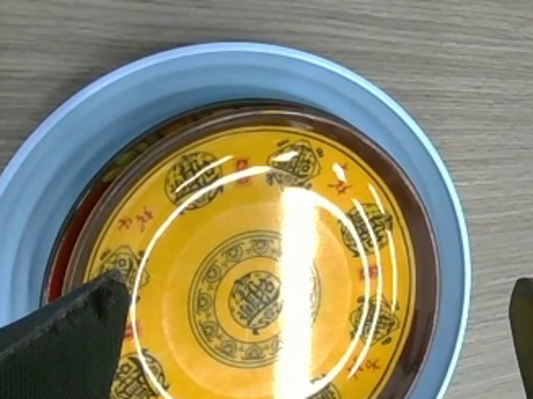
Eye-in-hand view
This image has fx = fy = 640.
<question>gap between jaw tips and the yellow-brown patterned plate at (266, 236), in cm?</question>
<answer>The yellow-brown patterned plate at (266, 236) is 10.4 centimetres away.</answer>
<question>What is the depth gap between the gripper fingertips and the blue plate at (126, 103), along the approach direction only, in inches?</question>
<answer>Something like 3.3 inches.</answer>
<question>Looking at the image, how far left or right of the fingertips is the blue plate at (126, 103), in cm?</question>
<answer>Estimate: 6.7 centimetres left.</answer>
